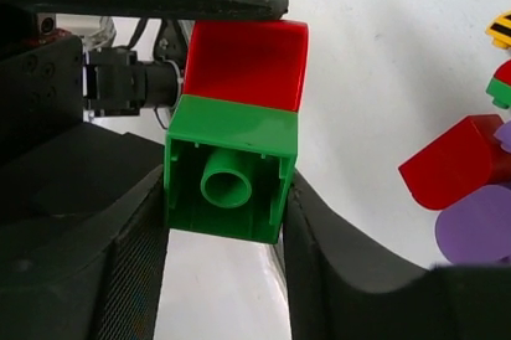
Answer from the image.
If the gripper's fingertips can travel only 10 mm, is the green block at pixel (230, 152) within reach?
No.
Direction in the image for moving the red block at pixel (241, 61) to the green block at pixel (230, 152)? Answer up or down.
Down.
